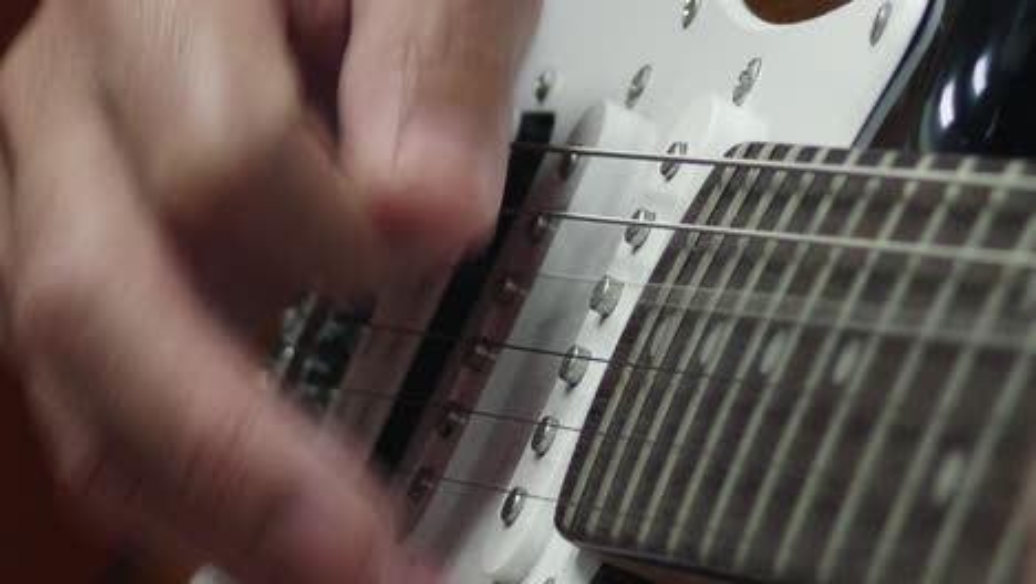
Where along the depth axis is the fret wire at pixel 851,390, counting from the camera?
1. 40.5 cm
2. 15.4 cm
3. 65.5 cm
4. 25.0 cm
4. 25.0 cm

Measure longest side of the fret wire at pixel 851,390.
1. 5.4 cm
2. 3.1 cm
1. 5.4 cm

